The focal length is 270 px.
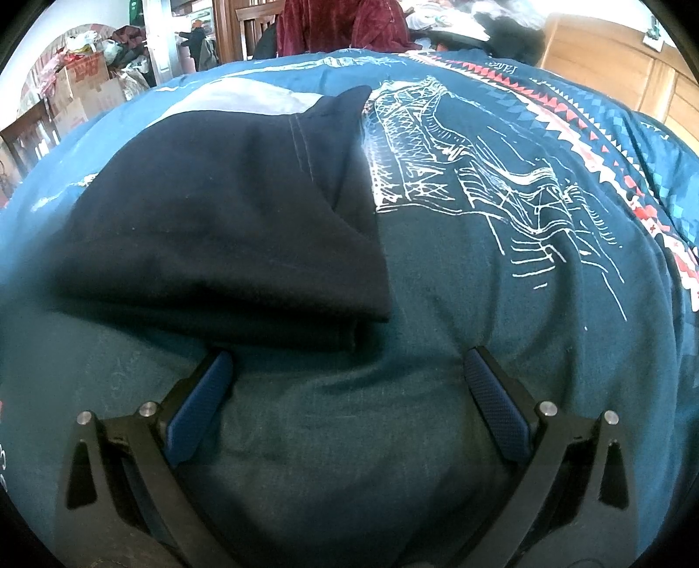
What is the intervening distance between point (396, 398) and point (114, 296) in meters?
0.118

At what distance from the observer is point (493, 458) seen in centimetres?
6.4

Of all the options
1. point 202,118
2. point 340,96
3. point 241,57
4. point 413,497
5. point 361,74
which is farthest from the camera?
point 241,57

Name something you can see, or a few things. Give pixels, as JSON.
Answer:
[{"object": "pale grey band", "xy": [244, 98]}, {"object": "dark red velvety cloth", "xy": [340, 22]}]

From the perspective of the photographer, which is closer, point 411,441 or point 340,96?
point 411,441

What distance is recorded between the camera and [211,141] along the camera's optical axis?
0.156 m

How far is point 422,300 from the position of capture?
0.324 ft

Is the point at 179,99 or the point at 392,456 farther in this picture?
the point at 179,99

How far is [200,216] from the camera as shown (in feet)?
0.349

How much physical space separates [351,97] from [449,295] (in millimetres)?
232

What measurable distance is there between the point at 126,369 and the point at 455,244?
15.6cm

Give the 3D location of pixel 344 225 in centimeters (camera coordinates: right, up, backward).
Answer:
(0.0, 2.2, -10.9)

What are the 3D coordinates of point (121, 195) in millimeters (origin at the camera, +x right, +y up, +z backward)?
(-146, 54, -123)

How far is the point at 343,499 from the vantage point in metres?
0.062

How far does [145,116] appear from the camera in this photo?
0.363 meters

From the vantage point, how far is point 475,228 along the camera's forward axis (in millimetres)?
118

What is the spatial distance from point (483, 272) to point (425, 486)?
86 millimetres

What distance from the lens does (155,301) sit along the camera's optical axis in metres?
0.082
